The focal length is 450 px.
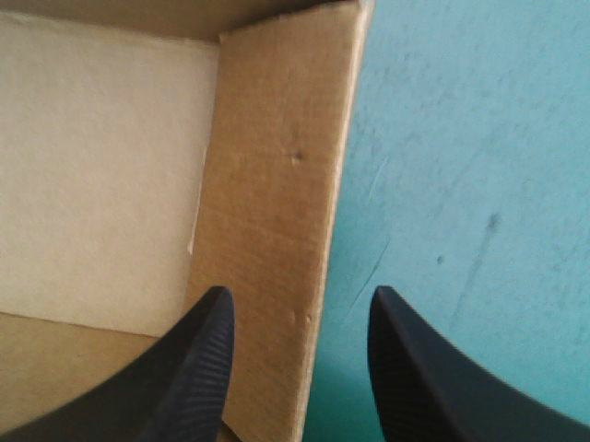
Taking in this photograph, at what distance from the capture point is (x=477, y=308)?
0.26m

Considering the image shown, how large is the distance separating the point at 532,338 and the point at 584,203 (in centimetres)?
8.2

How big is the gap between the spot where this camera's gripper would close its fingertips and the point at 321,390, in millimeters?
164

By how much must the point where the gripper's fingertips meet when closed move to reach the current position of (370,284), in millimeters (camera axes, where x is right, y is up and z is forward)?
(43, -17, 142)

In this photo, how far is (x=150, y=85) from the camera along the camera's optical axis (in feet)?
0.87

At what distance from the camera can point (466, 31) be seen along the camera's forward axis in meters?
0.26

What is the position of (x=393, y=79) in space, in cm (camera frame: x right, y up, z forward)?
(5.7, 6.9, 26.4)

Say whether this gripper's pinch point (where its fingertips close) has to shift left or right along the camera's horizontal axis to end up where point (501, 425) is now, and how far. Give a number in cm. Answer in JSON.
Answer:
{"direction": "right", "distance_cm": 2.7}

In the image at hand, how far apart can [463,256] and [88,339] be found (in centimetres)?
21.4

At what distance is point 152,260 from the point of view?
26.6 cm

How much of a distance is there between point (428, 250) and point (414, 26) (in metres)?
0.13

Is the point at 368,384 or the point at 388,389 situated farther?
the point at 368,384

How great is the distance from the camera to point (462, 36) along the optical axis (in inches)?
10.37

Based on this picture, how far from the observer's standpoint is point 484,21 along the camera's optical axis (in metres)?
0.26

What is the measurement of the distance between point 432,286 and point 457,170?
0.224ft

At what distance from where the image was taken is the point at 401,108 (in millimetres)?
264

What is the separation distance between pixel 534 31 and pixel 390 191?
12.2 centimetres

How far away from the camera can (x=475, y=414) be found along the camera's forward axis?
0.07 m

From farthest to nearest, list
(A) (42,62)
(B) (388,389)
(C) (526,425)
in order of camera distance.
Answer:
(A) (42,62) → (B) (388,389) → (C) (526,425)

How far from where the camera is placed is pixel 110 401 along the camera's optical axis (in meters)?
0.07

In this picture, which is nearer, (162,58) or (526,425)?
(526,425)

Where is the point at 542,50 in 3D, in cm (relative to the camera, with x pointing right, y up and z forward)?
(14.2, 8.5, 26.2)

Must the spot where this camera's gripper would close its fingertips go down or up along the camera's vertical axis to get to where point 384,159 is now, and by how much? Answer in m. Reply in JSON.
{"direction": "up", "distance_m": 0.055}

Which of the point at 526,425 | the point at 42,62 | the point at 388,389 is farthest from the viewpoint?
the point at 42,62

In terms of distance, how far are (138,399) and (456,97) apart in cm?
24.3

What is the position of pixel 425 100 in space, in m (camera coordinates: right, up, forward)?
(0.076, 0.057, 0.263)

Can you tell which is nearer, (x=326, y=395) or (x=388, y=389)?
(x=388, y=389)
